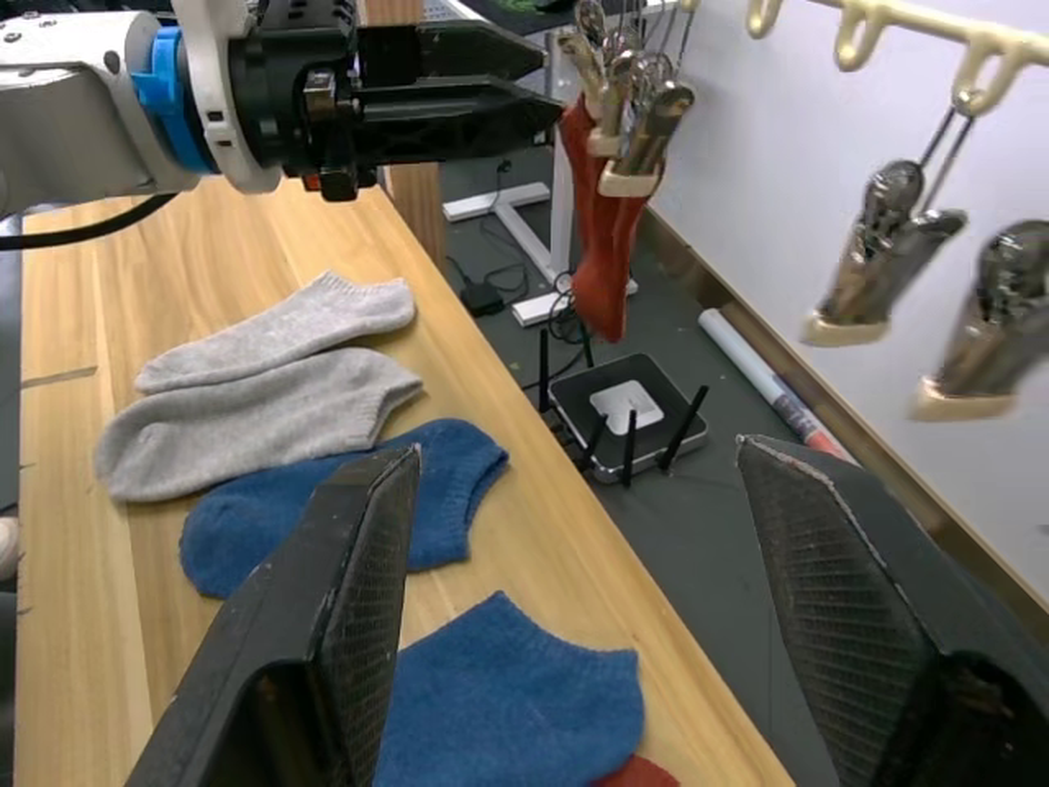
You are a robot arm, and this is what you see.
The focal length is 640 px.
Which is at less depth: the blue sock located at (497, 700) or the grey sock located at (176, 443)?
the blue sock
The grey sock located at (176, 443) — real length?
19.2cm
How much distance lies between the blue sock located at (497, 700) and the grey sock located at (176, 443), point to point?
24.6cm
